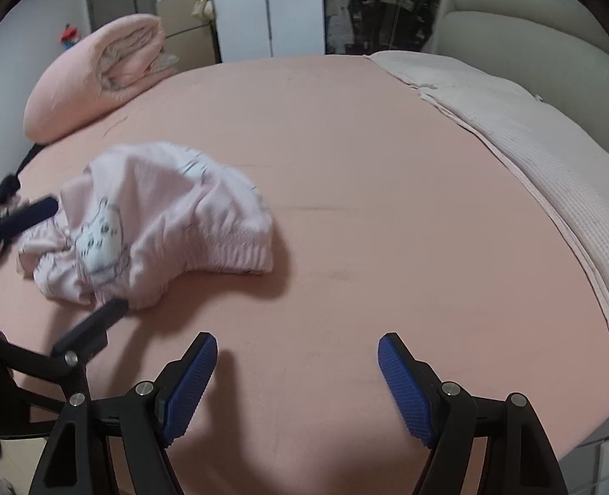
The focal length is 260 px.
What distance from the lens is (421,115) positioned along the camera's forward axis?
1.240 ft

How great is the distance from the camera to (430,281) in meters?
0.152

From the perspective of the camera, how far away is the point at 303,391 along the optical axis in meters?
0.110

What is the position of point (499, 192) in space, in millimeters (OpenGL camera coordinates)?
(216, 66, -225)

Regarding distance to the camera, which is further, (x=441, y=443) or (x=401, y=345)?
(x=401, y=345)

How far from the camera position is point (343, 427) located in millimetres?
97

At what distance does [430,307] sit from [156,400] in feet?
0.474

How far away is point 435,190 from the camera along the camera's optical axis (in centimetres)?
22.0

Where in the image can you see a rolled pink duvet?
(99, 72)

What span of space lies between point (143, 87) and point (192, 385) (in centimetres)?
124.2

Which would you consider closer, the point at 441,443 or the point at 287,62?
the point at 441,443

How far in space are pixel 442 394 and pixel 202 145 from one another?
348 millimetres

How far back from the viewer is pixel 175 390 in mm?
64

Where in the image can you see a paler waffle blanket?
(530, 143)

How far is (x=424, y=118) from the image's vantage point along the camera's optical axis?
1.203 ft

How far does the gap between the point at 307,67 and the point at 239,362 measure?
87.5cm

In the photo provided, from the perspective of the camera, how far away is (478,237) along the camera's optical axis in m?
0.178

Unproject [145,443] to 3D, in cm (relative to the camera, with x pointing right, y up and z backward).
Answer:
(-3.9, -4.7, -4.1)

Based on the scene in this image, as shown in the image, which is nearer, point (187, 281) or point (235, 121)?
point (187, 281)

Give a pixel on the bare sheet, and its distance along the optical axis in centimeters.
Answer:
(384, 227), 18.6 centimeters
